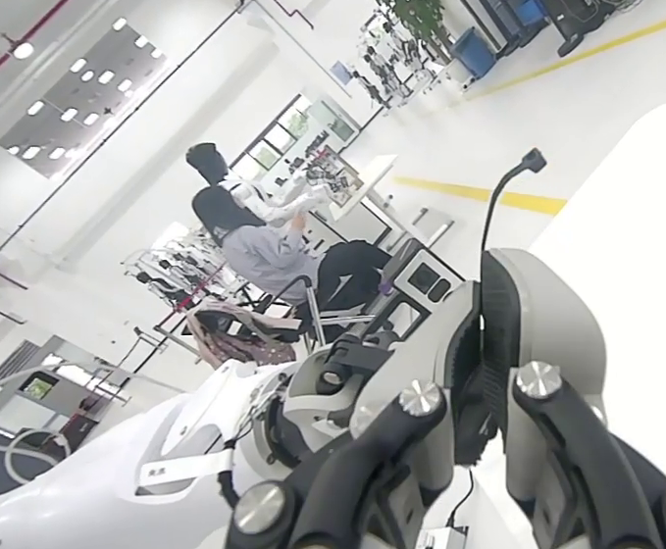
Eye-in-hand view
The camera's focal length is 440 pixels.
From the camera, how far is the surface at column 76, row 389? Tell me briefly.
Estimated at 6.0 meters.
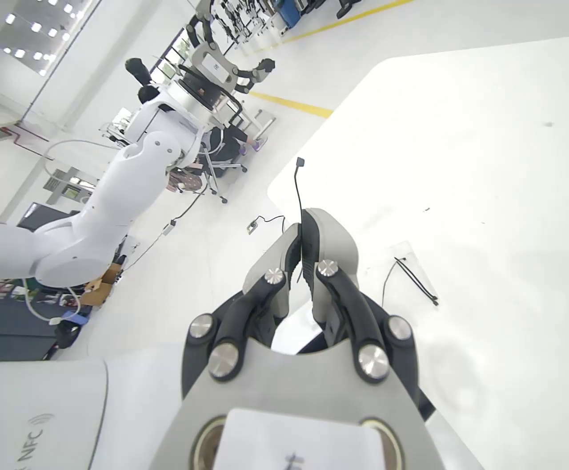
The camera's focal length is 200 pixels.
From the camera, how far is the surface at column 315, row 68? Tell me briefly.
Estimated at 2.7 meters.
